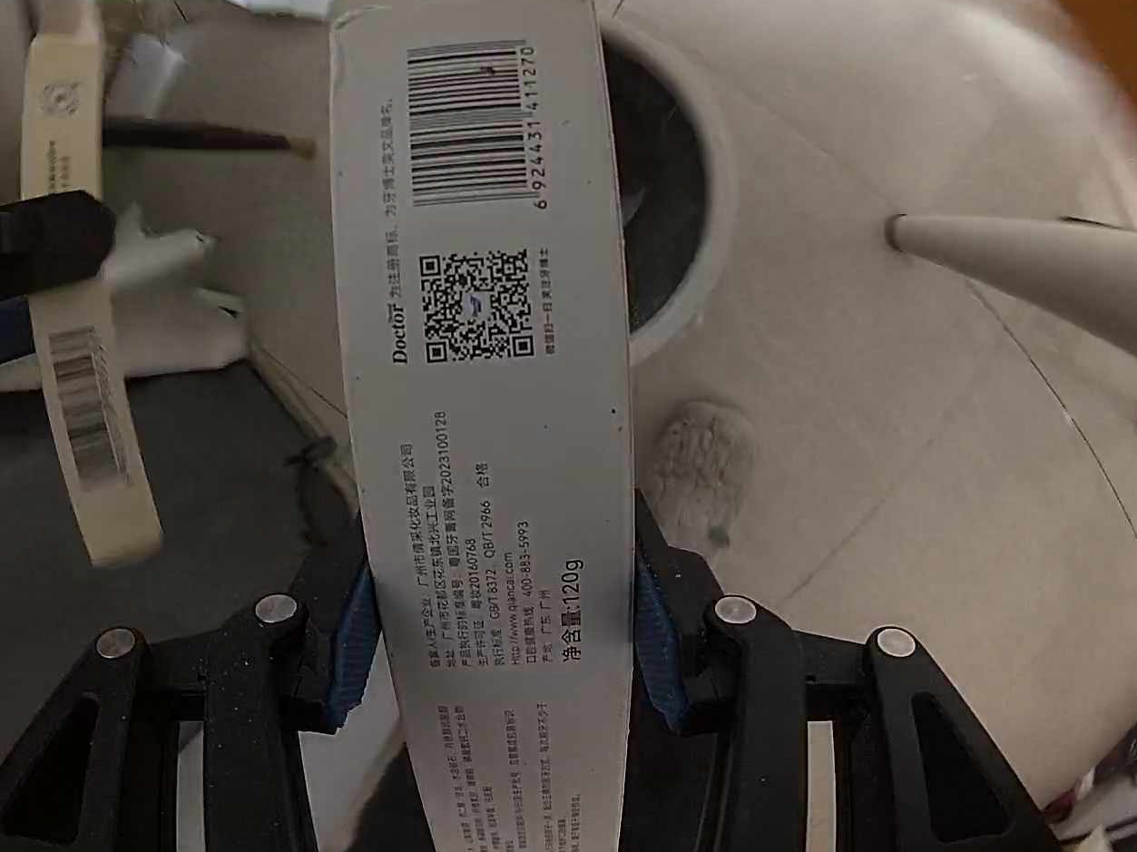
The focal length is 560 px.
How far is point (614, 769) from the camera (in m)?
0.101
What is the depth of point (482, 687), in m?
0.098
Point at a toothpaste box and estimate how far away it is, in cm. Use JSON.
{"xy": [485, 431], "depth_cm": 9.4}
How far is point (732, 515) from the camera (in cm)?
53.3
